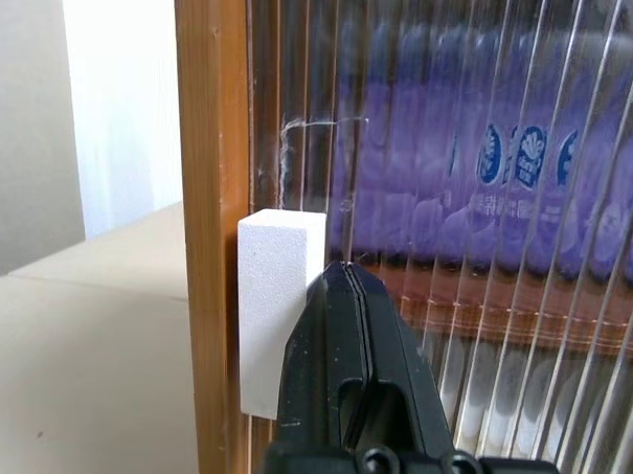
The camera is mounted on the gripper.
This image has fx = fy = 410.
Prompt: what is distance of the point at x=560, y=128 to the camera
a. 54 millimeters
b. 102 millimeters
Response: b

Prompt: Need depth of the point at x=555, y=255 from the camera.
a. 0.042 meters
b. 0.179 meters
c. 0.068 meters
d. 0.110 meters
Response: d

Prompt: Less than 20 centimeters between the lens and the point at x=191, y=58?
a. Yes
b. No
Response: a

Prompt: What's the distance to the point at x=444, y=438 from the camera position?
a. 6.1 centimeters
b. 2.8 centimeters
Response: a

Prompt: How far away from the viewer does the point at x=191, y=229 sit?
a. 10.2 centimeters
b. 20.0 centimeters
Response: a

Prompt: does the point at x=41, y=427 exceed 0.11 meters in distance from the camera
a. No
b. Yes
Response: b

